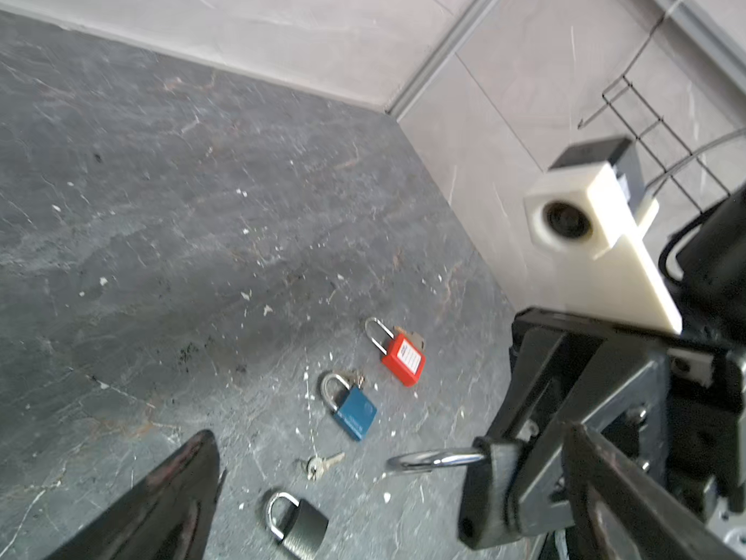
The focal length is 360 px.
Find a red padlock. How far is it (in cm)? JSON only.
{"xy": [402, 355], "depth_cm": 42.6}
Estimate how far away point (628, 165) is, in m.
0.149
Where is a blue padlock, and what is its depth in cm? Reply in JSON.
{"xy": [353, 409], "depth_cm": 35.3}
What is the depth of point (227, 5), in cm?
49.8
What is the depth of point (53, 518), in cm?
20.7
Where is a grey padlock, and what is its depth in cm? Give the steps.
Pixel: (298, 527)
Edge pixels: (265, 498), (320, 546)
Apparent size = sqrt((320 - 265)^2 + (546 - 498)^2) = 73 px
Actual size ≈ 5.3 cm
Distance from the camera = focal length * actual size / apparent size = 360 * 5.3 / 73 = 26.1 cm
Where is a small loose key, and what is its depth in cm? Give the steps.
Pixel: (324, 462)
Edge pixels: (305, 471), (344, 457)
Apparent size = sqrt((344 - 305)^2 + (471 - 457)^2) = 41 px
Actual size ≈ 3.6 cm
Distance from the camera = focal length * actual size / apparent size = 360 * 3.6 / 41 = 31.6 cm
